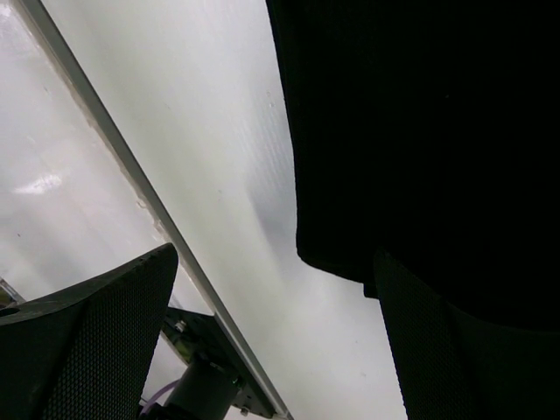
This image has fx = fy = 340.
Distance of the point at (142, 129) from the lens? 21.5cm
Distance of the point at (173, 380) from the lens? 51.1cm
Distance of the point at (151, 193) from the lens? 25.3cm
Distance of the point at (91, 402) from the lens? 8.5cm
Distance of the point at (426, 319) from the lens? 9.1cm
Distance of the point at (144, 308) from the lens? 11.5cm
